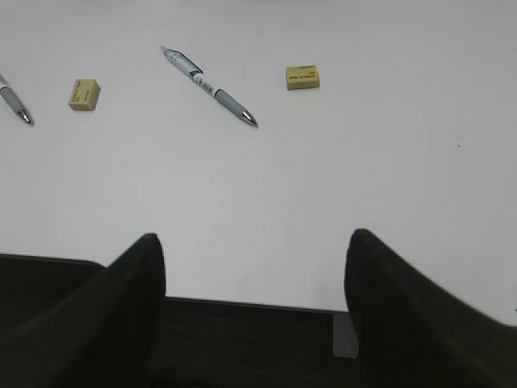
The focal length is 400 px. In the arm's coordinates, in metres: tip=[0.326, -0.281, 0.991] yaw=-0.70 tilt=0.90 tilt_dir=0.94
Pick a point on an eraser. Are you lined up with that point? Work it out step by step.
Eraser: pixel (302, 77)
Where the gripper would land if lowered vertically: (283, 367)
Gap right in the picture ≈ 0.038 m
Gap up in the picture ≈ 0.244 m
Picture right, in the arm's axes = (cos(yaw), sin(yaw)) = (cos(-0.70), sin(-0.70)) = (0.765, -0.644)
Picture up, in the arm's axes = (-sin(yaw), cos(yaw)) = (0.644, 0.765)
Move = gap right × picture right + gap up × picture up = 0.038 × (0.765, -0.644) + 0.244 × (0.644, 0.765) = (0.186, 0.162) m
Goal = tip + move = (0.326, -0.281) + (0.186, 0.162) = (0.512, -0.119) m
Distance to move = √(0.186² + 0.162²) = 0.247 m
Lined up (within 0.02 m)? 0.247 ≥ 0.02, so no
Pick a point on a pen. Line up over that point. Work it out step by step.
Pen: pixel (176, 58)
Where the gripper would land if lowered vertically: (283, 367)
Gap right in the picture ≈ -0.095 m
Gap up in the picture ≈ 0.279 m
Picture right, in the arm's axes = (cos(yaw), sin(yaw)) = (cos(-0.70), sin(-0.70)) = (0.765, -0.644)
Picture up, in the arm's axes = (-sin(yaw), cos(yaw)) = (0.644, 0.765)
Move = gap right × picture right + gap up × picture up = -0.095 × (0.765, -0.644) + 0.279 × (0.644, 0.765) = (0.107, 0.275) m
Goal = tip + move = (0.326, -0.281) + (0.107, 0.275) = (0.433, -0.006) m
Distance to move = √(0.107² + 0.275²) = 0.295 m
Lined up before the move (within 0.02 m)? 0.295 ≥ 0.02, so no
